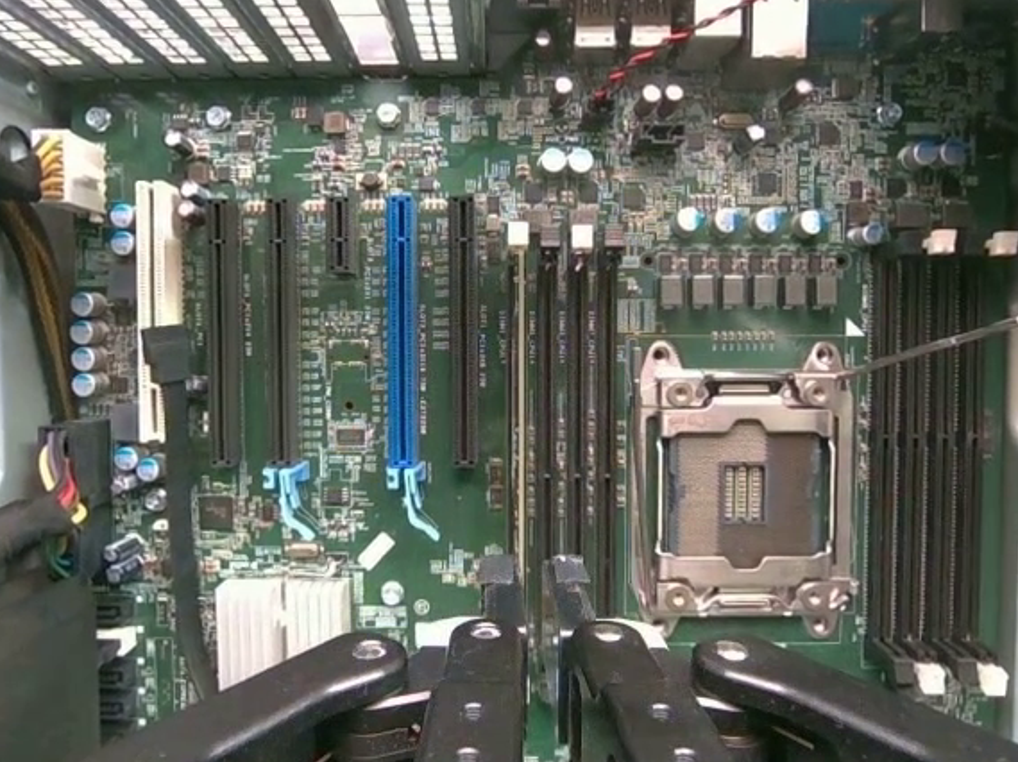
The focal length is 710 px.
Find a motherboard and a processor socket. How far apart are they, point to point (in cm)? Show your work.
Motherboard: pixel (505, 380), depth ≈ 24.6 cm
Processor socket: pixel (743, 457), depth ≈ 24.3 cm
Difference in the image plane ≈ 8.6 cm
Depth difference = 24.6 - 24.3 = 0.3 cm
Straight-line distance = √(difference in the image plane² + depth difference²) = √(8.6² + 0.3²) = 8.6 cm
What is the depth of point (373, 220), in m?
0.245
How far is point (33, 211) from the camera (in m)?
0.222
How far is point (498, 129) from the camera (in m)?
0.244
